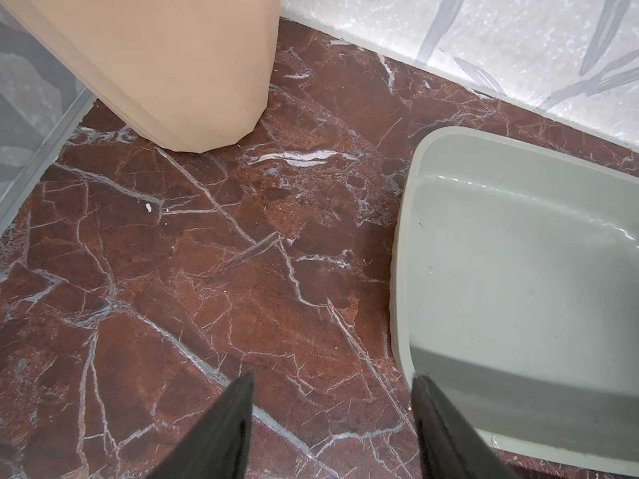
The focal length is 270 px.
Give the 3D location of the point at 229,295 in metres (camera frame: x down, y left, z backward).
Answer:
(0.048, 0.081, -0.250)

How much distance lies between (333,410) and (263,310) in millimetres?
101

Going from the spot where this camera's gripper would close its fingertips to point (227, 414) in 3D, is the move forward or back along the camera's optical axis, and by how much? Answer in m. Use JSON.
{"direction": "back", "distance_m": 0.018}

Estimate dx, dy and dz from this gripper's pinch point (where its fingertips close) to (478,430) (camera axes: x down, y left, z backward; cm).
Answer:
(7.5, -10.7, -8.7)

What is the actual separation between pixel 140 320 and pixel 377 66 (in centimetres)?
38.4

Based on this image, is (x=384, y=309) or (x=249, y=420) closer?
(x=249, y=420)

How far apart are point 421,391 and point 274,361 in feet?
0.584

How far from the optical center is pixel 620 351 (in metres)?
0.279

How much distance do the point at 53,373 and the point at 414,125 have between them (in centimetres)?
41.9

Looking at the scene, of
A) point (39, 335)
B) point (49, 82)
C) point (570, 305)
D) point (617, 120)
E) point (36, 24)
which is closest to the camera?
point (36, 24)

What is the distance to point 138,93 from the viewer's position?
0.193 m

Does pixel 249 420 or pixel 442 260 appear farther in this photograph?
pixel 442 260

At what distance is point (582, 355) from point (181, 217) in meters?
0.433

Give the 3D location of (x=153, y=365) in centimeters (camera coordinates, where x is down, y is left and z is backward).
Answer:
(9.7, 13.6, -22.7)

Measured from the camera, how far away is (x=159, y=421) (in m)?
0.217

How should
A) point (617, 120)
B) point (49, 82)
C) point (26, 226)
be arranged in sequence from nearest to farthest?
point (26, 226), point (49, 82), point (617, 120)

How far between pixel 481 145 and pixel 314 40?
250 mm

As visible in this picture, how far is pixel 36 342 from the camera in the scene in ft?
0.730

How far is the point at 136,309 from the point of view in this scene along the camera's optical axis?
0.238 m

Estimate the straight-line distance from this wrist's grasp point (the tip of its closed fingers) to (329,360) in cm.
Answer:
15.8

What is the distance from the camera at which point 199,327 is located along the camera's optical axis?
239 millimetres

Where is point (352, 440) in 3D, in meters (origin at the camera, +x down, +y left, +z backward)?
(0.160, -0.029, -0.228)

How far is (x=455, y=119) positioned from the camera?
350 millimetres

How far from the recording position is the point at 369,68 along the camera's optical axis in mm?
355

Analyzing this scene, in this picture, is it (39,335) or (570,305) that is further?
(570,305)

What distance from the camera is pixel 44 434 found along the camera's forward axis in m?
0.206

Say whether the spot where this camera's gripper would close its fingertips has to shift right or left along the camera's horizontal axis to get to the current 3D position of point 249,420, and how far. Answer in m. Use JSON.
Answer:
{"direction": "left", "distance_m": 0.029}
